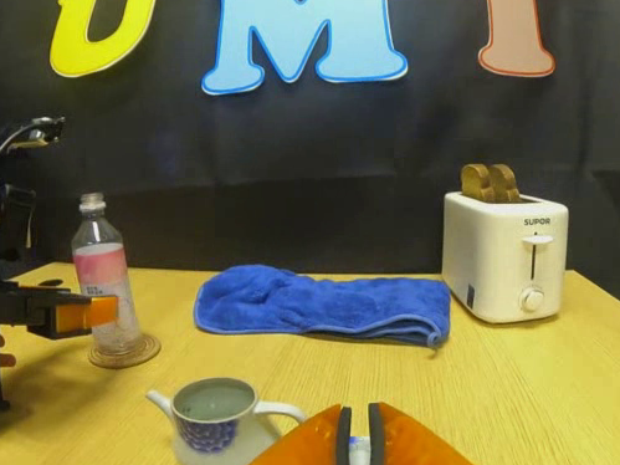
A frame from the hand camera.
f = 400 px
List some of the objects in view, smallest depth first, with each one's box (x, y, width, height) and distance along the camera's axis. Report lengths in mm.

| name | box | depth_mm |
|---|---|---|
| clear plastic bottle | [72, 193, 70, 161] | 344 |
| white toaster | [442, 191, 126, 132] | 428 |
| blue towel | [194, 265, 256, 83] | 508 |

